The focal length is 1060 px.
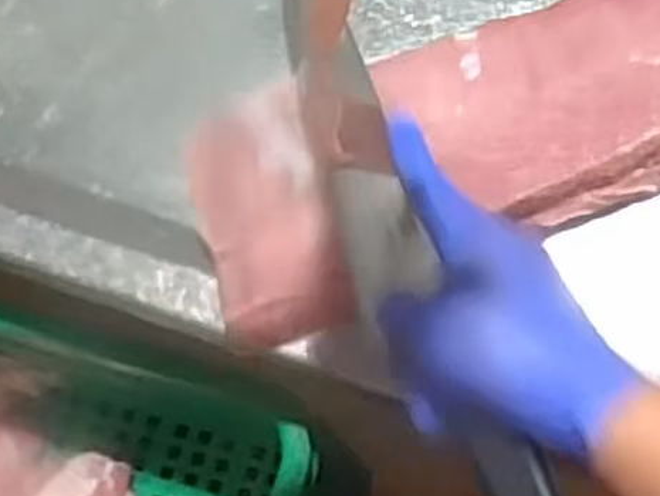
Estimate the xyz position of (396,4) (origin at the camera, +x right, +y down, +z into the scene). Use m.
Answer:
(0.039, -0.141, 0.616)

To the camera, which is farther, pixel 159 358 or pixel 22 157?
pixel 159 358

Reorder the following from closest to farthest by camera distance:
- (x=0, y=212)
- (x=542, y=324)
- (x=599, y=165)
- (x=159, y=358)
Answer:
(x=542, y=324) < (x=599, y=165) < (x=0, y=212) < (x=159, y=358)

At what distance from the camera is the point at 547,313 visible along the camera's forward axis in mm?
425

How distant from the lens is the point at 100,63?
2.069 ft

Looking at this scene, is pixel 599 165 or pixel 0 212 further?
pixel 0 212

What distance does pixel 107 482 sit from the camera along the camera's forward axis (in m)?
0.863

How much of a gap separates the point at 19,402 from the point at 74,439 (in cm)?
5.4

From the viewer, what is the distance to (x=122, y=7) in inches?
25.21

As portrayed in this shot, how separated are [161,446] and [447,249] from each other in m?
0.508

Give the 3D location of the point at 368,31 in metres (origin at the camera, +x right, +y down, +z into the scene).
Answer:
(0.023, -0.124, 0.613)

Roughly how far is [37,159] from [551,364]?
33.2cm

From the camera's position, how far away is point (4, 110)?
62.2 centimetres

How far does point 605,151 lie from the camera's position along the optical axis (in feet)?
1.741

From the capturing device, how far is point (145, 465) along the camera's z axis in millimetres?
893

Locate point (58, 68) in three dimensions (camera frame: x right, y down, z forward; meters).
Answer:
(-0.151, -0.102, 0.629)

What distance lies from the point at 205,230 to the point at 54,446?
1.360 ft

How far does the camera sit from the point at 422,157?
1.620 feet

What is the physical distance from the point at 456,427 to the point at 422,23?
0.269 meters

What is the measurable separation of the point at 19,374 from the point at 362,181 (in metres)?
0.506

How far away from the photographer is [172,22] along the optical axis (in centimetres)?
63.9

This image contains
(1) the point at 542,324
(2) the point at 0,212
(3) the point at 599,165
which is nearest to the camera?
(1) the point at 542,324

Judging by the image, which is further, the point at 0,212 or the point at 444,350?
the point at 0,212
